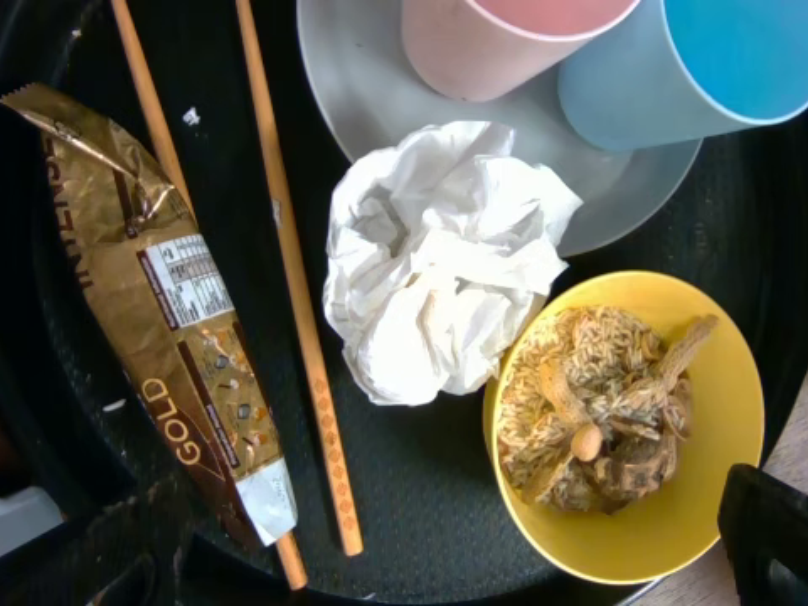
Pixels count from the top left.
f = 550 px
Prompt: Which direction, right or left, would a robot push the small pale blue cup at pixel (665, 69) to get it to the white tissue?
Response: left

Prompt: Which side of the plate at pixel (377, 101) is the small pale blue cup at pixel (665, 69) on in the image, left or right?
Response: right

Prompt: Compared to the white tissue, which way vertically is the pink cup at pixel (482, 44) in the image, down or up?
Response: up

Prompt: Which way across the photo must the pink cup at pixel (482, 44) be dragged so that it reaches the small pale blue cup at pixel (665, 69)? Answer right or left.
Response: right

